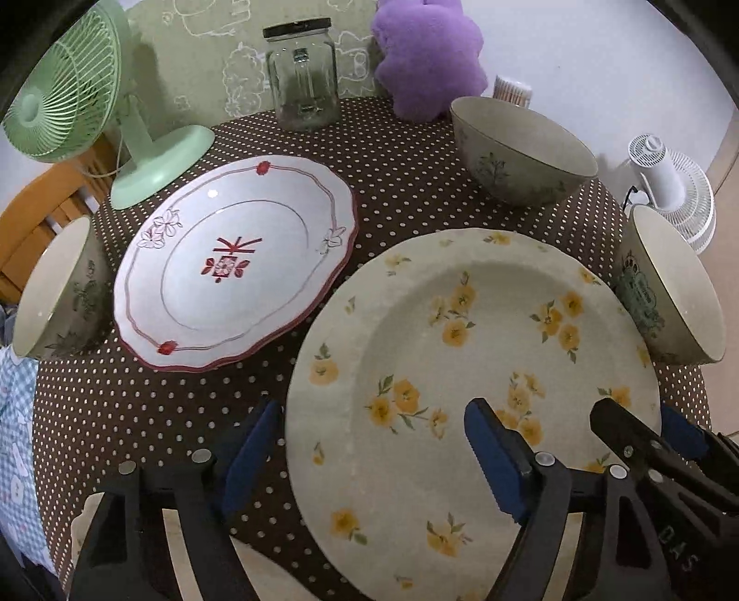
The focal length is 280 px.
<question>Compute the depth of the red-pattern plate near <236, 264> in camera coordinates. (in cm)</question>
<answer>roughly 16.9 centimeters</answer>
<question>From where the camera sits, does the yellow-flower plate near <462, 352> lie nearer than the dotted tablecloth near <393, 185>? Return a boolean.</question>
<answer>true</answer>
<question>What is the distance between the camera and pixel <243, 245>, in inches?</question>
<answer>roughly 6.9 inches</answer>
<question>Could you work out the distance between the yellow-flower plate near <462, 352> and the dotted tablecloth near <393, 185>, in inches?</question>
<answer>roughly 5.8 inches</answer>
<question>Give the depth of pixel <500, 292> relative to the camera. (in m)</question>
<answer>roughly 0.146 meters</answer>
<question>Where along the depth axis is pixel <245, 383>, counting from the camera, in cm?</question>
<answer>roughly 14.0 centimeters</answer>
